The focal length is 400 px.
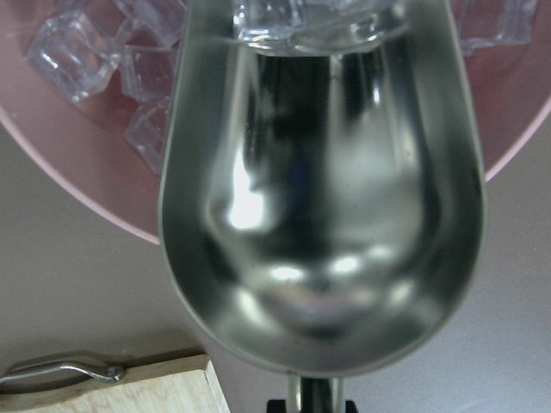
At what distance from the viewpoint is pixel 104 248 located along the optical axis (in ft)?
0.84

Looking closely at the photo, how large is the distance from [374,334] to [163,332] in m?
0.19

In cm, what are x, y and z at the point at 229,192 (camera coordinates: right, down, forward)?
(-1.7, -0.5, 14.5)

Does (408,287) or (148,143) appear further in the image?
(148,143)

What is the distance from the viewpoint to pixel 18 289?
266 millimetres

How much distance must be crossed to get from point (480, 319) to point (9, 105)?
29.0 cm

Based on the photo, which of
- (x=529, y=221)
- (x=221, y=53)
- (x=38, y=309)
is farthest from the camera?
(x=38, y=309)

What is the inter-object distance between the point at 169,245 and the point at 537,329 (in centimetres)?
26.7

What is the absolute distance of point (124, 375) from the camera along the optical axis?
27.6cm

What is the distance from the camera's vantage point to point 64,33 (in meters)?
0.15

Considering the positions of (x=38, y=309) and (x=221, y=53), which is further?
(x=38, y=309)

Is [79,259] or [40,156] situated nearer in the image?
[40,156]

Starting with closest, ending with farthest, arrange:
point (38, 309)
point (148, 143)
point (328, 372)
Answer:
point (328, 372) < point (148, 143) < point (38, 309)

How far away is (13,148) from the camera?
23.6cm

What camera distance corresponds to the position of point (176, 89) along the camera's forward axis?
0.436 ft

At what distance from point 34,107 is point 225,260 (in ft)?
0.29

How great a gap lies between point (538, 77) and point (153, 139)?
146 mm

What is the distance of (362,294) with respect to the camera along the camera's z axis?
0.14 m

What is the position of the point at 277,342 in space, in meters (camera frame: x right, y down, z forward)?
(0.000, 0.044, 0.128)

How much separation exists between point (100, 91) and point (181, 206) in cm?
6.8

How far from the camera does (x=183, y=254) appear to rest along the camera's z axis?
5.28 inches

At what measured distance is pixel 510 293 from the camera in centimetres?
26.4

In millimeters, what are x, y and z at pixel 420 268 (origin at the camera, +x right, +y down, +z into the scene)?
(49, 22, 137)
